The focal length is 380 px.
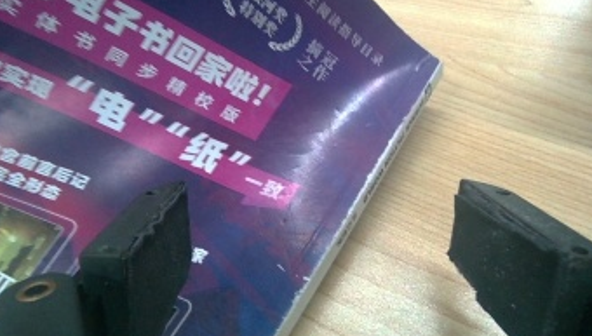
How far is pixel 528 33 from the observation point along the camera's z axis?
0.175 meters

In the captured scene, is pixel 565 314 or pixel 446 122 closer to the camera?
pixel 565 314

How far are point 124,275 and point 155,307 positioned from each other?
1.4cm

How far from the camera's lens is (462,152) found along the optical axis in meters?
0.143

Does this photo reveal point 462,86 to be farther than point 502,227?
Yes

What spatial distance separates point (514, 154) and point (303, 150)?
0.077 metres

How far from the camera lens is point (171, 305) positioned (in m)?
0.077

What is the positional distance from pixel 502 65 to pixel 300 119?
9.5 centimetres

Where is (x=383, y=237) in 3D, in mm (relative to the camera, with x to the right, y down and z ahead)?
(30, 24, 128)

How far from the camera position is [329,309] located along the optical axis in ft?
0.384

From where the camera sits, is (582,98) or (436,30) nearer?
(582,98)

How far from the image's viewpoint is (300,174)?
135mm

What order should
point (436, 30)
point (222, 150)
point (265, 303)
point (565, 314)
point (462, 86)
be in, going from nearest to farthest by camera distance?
point (565, 314)
point (265, 303)
point (222, 150)
point (462, 86)
point (436, 30)

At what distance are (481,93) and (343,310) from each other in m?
0.107

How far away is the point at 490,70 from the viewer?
16.6 centimetres

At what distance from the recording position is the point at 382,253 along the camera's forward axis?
0.410 feet

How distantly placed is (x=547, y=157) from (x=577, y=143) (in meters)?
0.013

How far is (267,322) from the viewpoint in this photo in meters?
0.112

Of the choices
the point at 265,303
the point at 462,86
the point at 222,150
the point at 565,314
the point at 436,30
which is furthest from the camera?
the point at 436,30

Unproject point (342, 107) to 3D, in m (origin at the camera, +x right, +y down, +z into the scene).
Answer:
(0.018, -0.023, 0.147)

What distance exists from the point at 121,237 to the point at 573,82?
0.174m

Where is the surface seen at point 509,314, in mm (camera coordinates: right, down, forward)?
(41, 28, 72)

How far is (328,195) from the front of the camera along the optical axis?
0.128 meters
